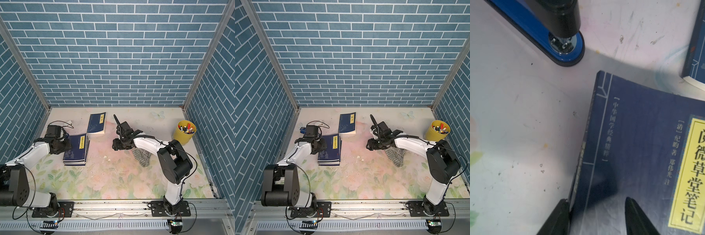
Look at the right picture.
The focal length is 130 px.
Q1. Measure how far the top book at (647, 146) is from the gripper's fingertips.
A1. Approximately 0.052 meters

Q2. how to center the jaws on the blue stapler at (564, 48)? left or right, up or down, how much
A2. 0.033 meters left; 0.093 meters up

Q3. Can you tell how far the blue stapler at (564, 48) is from the camera?
A3. Approximately 0.135 meters

